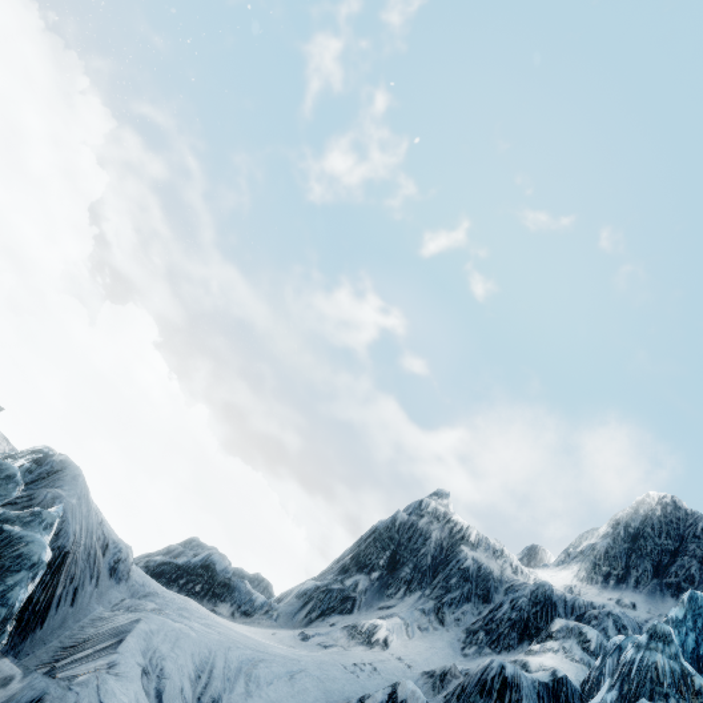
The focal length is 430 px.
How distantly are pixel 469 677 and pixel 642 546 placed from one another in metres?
19.8

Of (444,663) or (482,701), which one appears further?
(444,663)

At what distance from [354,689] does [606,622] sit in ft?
39.5

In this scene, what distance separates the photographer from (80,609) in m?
9.02

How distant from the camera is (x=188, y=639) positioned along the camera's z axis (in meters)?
9.19

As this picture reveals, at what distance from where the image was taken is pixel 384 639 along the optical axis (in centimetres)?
1636

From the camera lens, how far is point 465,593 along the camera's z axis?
67.3 ft

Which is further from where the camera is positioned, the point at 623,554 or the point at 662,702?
the point at 623,554

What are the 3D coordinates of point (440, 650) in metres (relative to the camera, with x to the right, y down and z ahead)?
(3.30, 11.17, 16.41)

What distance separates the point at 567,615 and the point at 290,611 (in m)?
12.2

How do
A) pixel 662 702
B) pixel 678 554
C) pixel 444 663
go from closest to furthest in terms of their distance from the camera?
pixel 662 702
pixel 444 663
pixel 678 554

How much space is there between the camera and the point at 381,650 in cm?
1592

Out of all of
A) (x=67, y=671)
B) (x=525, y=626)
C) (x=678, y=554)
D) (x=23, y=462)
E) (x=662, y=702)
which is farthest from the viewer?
(x=678, y=554)

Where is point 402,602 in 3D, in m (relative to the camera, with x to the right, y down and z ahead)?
(2.36, 11.61, 20.24)

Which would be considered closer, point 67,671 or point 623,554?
point 67,671

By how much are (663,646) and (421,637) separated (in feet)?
35.3

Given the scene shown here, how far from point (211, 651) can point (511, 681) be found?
25.9ft

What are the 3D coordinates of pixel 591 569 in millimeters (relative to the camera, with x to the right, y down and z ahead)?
(13491, 12192, 24544)

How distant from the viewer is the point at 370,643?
53.8ft

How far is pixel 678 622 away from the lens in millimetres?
12471

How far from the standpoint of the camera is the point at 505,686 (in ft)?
37.7

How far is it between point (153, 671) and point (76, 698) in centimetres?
317

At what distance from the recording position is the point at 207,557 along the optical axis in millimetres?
19498
